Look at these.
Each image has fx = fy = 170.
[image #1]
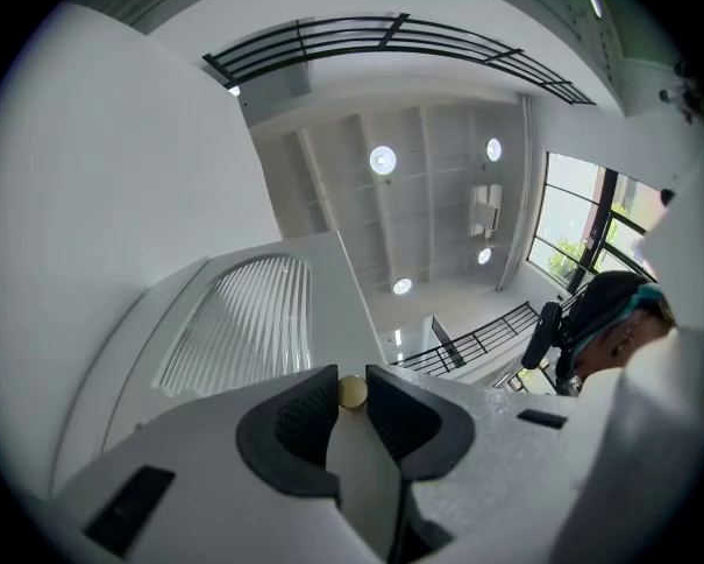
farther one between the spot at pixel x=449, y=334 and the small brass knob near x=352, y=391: the spot at pixel x=449, y=334
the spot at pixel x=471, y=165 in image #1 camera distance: 12.4 ft
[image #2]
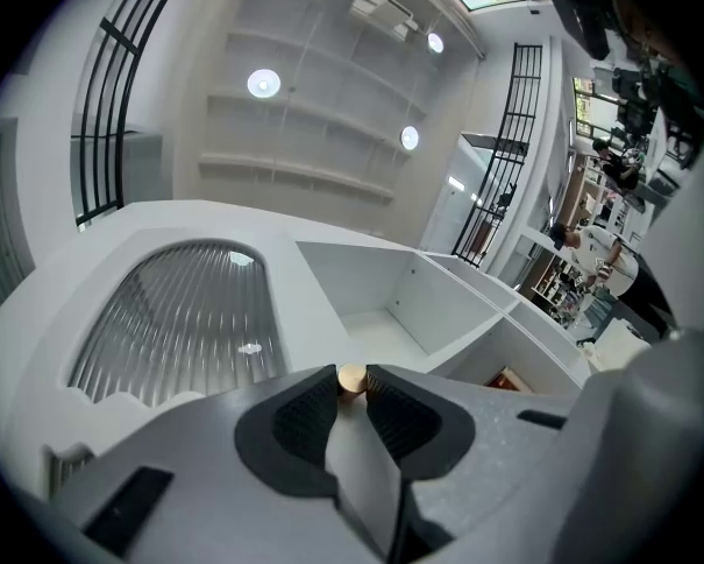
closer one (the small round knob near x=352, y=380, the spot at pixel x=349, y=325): the small round knob near x=352, y=380
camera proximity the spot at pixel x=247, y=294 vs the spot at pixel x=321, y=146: the spot at pixel x=247, y=294
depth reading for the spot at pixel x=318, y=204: 14.2 ft
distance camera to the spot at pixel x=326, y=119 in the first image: 10.1 ft
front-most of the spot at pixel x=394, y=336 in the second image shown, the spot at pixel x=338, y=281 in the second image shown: the spot at pixel x=338, y=281 in the second image shown
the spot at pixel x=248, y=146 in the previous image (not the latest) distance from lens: 4.1 ft
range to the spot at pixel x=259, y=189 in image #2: 11.4 ft
